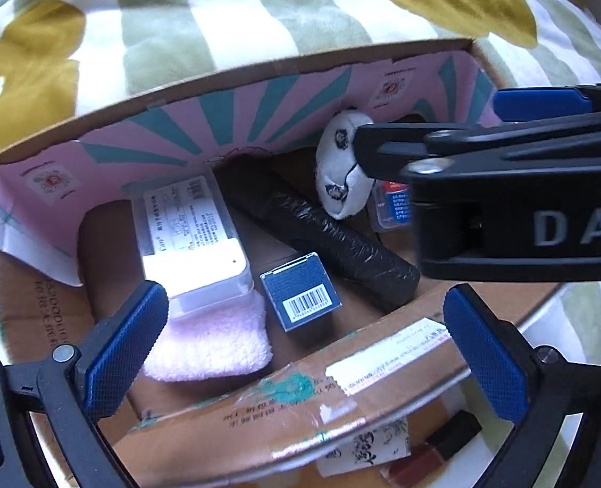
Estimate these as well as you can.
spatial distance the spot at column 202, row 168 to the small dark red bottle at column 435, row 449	10.5 inches.
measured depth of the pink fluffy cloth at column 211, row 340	6.9 inches.
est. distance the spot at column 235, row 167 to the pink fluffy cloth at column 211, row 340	4.4 inches.
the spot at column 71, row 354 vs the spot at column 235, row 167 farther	The spot at column 235, row 167.
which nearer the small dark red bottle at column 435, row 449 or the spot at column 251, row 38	The small dark red bottle at column 435, row 449.
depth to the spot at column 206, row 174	7.7 inches.
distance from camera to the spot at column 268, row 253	8.5 inches.
